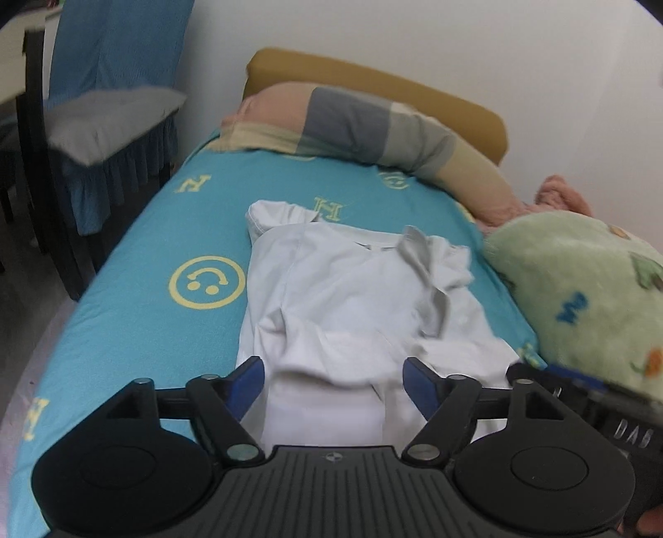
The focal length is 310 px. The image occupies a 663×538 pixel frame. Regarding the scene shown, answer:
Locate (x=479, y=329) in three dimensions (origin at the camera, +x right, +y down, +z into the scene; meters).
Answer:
(0.157, 0.044, 0.313)

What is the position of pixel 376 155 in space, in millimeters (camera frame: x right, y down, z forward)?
(78, -260, 563)

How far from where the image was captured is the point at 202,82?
32.08 inches

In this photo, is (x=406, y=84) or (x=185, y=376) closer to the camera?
(x=185, y=376)

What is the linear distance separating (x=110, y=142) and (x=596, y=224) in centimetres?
91.0

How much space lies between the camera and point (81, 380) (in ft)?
0.591

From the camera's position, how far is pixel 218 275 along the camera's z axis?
0.967 ft

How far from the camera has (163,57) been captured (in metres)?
0.573

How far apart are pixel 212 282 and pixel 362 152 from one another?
408mm

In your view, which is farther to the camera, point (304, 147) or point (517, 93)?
point (517, 93)

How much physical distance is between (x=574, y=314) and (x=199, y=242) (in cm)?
47.2

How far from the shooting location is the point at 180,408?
8.5 centimetres

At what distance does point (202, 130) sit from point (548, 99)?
127.3 cm

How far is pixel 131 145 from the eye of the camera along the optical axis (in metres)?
0.597

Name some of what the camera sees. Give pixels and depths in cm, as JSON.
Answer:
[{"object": "mustard headboard", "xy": [414, 95], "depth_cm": 76.5}, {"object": "green plush blanket", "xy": [580, 290], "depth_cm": 31.4}, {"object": "white shirt", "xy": [344, 298], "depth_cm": 26.4}, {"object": "turquoise bed sheet", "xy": [166, 232], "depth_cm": 32.1}, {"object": "striped pillow", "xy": [373, 124], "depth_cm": 54.3}]

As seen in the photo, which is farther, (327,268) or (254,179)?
(254,179)

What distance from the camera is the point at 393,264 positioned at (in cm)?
30.7

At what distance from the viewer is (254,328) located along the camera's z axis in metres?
0.232
